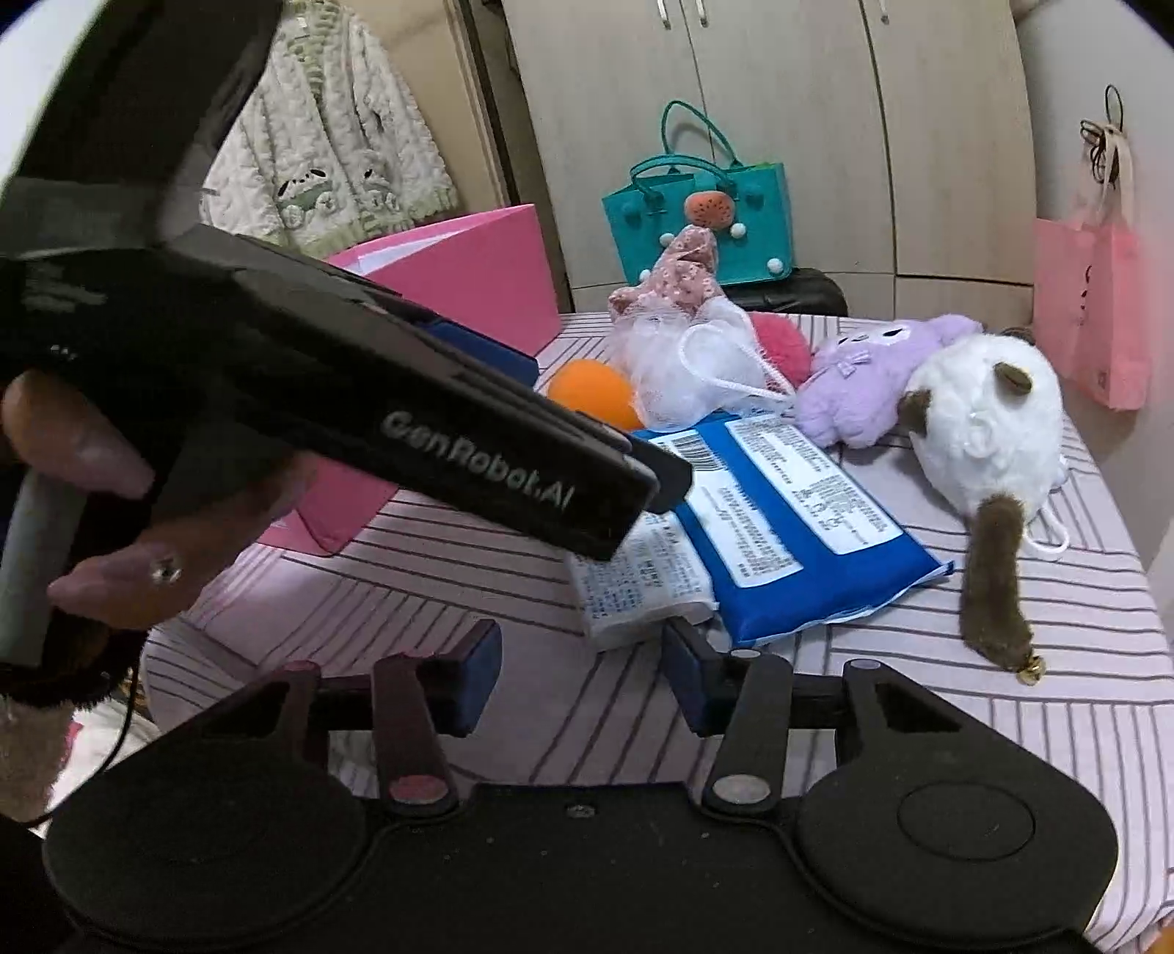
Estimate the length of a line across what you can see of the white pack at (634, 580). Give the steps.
True size ≈ 4.3 cm
Endpoints: (577, 599), (700, 560)
Size in the image = √((700 - 577)² + (599 - 560)²) = 129 px
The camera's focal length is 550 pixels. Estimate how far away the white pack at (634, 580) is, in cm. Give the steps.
Distance from the camera = focal length · true size / size in the image = 550 · 4.3 / 129 = 18.3 cm
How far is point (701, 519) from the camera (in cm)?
19.5
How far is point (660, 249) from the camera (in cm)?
87.0
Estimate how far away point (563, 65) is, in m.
0.830
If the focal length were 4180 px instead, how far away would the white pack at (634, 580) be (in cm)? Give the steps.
Distance from the camera = focal length · true size / size in the image = 4180 · 4.3 / 129 = 139.3 cm
